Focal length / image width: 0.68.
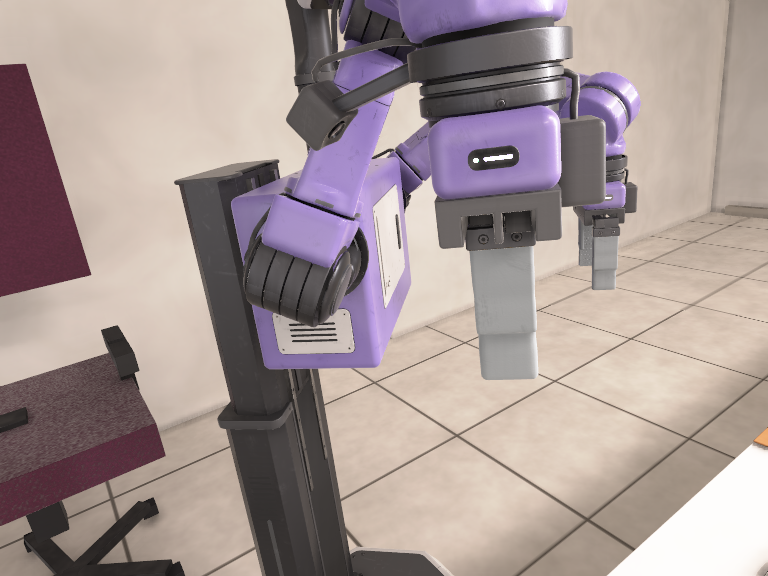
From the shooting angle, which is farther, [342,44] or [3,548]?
[342,44]

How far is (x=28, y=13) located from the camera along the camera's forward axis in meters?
1.826

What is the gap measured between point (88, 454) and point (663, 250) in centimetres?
400.3

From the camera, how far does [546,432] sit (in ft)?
6.805

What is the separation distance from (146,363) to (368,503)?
1.171 m

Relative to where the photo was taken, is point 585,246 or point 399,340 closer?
point 585,246

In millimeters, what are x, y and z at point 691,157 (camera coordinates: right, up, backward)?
(2625, 1114, -4506)

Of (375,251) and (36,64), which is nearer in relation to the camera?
(375,251)

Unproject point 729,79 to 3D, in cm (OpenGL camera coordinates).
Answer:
(293.2, 176.9, -448.0)

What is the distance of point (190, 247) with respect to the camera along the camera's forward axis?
7.555 ft

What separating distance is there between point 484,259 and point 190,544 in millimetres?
1840

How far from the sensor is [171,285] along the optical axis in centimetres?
229.1

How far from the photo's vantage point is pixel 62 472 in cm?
121.9

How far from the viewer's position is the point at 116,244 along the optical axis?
2.135m

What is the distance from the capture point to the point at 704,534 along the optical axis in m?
0.598

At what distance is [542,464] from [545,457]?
0.042 m

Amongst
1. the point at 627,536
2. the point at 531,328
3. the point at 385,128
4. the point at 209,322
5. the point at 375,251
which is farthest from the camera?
the point at 385,128

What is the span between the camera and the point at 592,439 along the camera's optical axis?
2002 mm

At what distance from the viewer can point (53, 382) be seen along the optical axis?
160.9cm

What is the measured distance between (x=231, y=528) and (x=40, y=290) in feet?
3.798

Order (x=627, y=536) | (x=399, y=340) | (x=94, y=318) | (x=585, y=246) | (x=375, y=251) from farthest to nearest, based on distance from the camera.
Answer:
1. (x=399, y=340)
2. (x=94, y=318)
3. (x=627, y=536)
4. (x=585, y=246)
5. (x=375, y=251)

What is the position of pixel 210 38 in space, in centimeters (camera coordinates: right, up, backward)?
(-71.3, 102.6, -217.0)

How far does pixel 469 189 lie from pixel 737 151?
5.445 meters
